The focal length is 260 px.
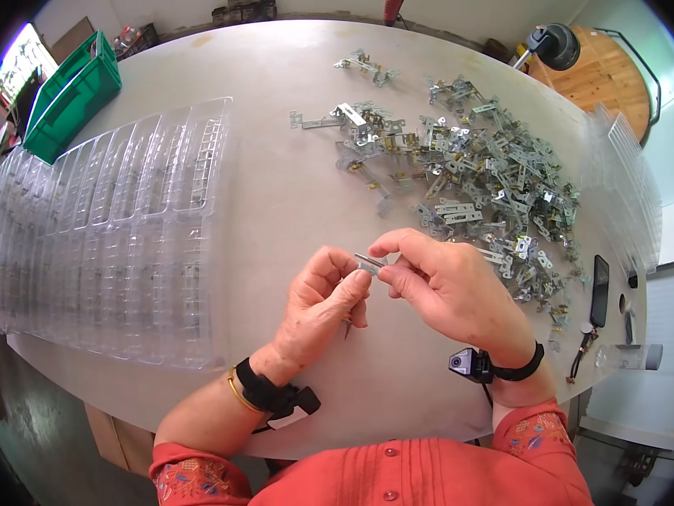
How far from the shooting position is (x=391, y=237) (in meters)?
0.225

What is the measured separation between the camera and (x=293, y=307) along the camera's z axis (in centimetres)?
25.7

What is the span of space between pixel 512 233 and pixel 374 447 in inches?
14.42

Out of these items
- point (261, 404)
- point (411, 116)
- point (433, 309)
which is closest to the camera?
point (433, 309)

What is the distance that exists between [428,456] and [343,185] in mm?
362

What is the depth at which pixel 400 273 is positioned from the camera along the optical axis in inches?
9.02

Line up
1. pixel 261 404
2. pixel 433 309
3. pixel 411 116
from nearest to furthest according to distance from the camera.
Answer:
1. pixel 433 309
2. pixel 261 404
3. pixel 411 116

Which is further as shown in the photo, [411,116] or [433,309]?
[411,116]

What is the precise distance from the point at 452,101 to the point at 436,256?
1.307ft

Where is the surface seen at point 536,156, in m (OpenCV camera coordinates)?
(0.373, -0.187, 0.356)

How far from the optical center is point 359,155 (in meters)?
0.354

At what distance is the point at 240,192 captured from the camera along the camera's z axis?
0.358 metres

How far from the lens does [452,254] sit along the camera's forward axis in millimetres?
187

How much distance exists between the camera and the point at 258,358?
0.255 metres

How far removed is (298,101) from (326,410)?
479 millimetres

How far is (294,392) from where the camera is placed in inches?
10.68

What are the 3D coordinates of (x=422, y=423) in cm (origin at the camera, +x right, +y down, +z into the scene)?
(12.1, 24.4, 30.1)

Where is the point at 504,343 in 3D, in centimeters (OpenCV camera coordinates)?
(14.3, 7.6, 17.8)

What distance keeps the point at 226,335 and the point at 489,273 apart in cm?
32.0

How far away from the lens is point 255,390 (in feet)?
0.788

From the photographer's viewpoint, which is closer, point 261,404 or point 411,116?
point 261,404

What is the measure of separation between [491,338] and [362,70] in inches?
19.18
